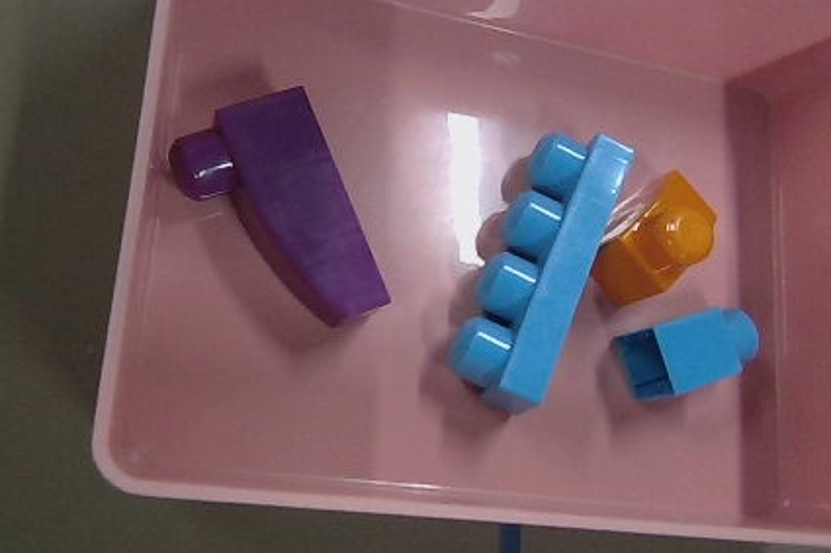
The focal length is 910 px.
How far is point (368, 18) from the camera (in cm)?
41.2
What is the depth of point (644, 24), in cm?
42.5
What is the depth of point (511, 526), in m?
0.389
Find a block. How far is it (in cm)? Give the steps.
Location: (505, 350)
Edges: (487, 400), (583, 146)
Span in pixels = sqrt((583 - 487)^2 + (400 - 146)^2) = 272 px
Actual span: about 12.0 cm
Depth = focal length * actual span / span in pixels = 910 * 12.0 / 272 = 40.1 cm
